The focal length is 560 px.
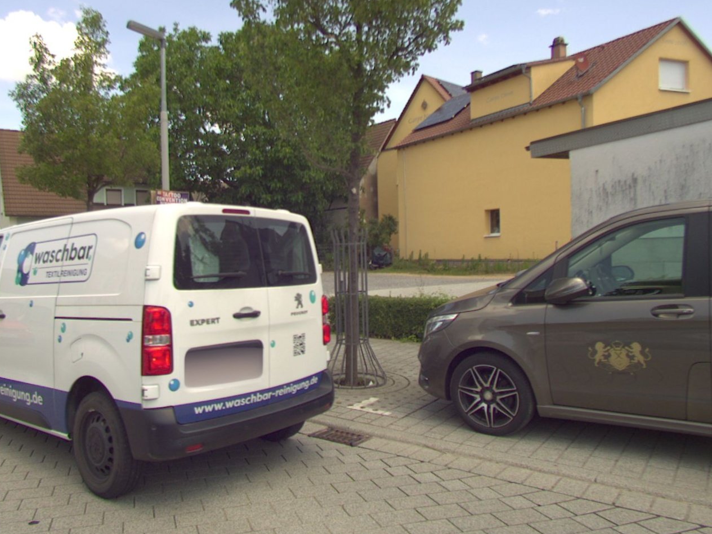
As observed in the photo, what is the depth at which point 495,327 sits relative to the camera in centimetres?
493

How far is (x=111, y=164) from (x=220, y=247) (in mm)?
8442

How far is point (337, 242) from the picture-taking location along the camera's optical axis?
4.22 m

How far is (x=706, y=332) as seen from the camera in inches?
162

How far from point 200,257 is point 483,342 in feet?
9.28

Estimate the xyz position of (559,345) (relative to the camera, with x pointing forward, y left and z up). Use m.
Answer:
(4.69, -1.58, -0.60)

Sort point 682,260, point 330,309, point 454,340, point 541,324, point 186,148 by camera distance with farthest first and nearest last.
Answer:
point 186,148, point 454,340, point 541,324, point 682,260, point 330,309

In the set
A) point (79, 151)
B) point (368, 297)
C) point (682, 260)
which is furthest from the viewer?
point (79, 151)

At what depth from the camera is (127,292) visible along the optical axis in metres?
3.29

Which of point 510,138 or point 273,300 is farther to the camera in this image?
point 510,138

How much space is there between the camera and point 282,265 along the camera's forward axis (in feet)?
9.95

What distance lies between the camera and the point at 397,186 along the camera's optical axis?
129 feet

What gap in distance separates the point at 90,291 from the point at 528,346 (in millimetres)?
3380

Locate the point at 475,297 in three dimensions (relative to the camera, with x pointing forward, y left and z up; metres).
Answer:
(5.10, -1.02, -0.26)

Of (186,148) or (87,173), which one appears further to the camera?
(186,148)

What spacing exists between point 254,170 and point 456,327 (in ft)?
82.6

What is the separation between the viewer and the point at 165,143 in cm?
901

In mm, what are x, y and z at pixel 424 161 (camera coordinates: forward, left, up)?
(30206, -3488, 5411)

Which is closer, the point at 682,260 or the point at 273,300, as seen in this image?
the point at 273,300

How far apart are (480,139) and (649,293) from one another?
23710 mm

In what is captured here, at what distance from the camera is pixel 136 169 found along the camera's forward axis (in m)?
11.2

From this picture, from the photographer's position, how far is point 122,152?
34.5 feet

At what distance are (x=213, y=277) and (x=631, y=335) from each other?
3.12 meters
